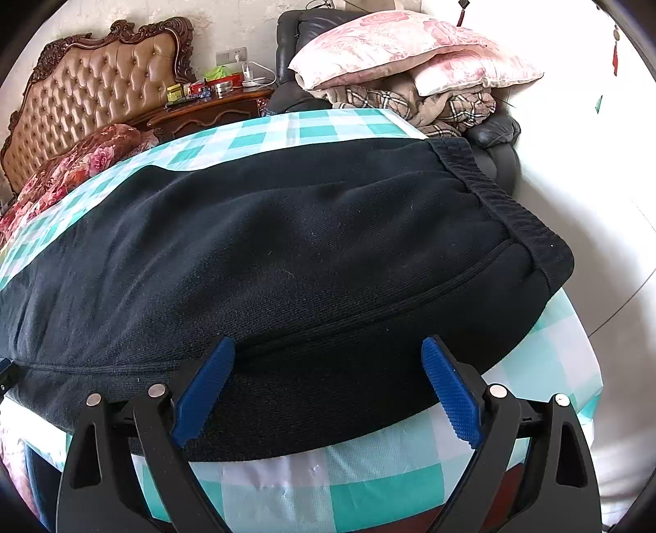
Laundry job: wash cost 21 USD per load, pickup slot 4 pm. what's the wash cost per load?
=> 21 USD per load
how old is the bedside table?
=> Can't tell its age from a photo.
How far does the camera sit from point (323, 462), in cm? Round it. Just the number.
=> 10
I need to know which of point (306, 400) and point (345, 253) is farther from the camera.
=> point (345, 253)
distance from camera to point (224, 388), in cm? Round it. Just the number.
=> 10
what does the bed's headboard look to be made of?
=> It looks like carved dark wood with tufted brown leather or faux leather padding.
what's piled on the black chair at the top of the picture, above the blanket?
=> Pink and white patterned pillows
